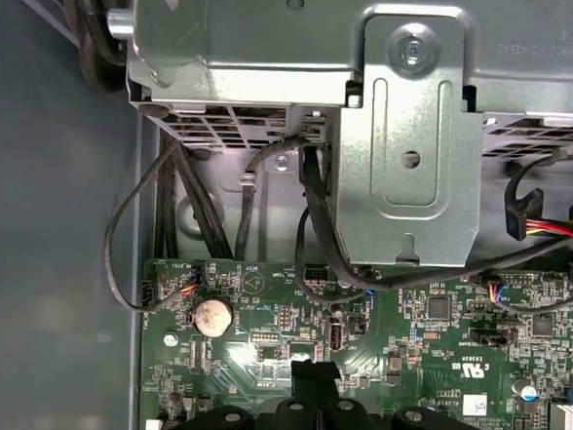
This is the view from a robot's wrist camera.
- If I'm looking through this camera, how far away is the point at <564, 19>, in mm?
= 130
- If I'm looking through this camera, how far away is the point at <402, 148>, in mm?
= 129
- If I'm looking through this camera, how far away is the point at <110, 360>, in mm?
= 180
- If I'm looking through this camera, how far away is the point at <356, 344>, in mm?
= 210
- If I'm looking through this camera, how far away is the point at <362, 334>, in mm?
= 210
